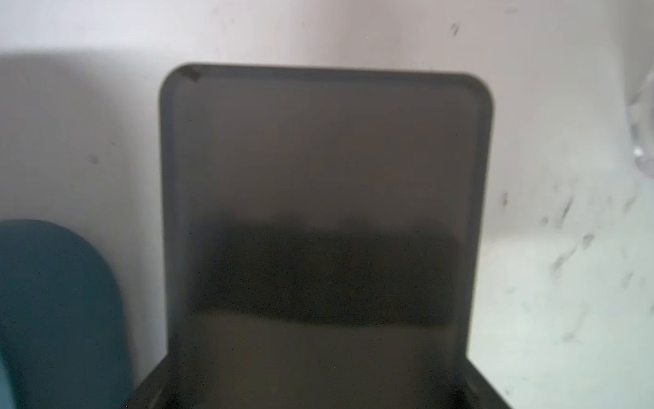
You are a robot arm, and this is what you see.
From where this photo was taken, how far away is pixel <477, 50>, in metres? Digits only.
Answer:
0.134
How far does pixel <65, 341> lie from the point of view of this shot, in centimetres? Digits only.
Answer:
10.9
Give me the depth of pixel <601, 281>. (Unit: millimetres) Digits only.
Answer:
148
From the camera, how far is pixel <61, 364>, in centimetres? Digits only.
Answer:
10.6
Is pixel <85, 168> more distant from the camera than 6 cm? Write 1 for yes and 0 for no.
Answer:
1
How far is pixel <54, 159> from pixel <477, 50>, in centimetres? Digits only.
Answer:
19.2
